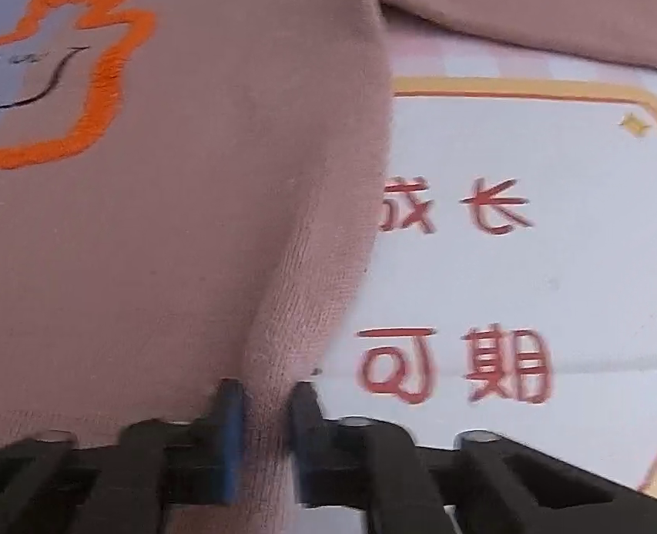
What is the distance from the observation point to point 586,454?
155 millimetres

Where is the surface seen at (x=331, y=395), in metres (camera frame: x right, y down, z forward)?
(0.001, 0.038, 0.169)

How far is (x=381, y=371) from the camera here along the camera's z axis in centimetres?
17.5

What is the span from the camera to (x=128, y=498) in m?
0.07

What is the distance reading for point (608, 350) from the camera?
0.17 m

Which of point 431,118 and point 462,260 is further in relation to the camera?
point 431,118

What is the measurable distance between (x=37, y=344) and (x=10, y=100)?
0.537 feet

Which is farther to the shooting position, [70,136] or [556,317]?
[70,136]

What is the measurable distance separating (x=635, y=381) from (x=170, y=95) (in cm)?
21.9

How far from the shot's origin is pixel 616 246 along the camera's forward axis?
7.66 inches

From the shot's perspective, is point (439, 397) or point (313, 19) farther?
point (313, 19)

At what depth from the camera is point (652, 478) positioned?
14.8 cm

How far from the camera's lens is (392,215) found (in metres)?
0.21

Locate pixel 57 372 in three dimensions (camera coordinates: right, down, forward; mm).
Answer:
(-79, 31, 153)

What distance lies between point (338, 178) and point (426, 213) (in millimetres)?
34

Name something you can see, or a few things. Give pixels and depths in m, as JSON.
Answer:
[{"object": "pink sleeve", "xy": [611, 15], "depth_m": 0.273}, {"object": "white printed panel", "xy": [534, 239], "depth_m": 0.198}]

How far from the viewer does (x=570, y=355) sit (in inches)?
6.80
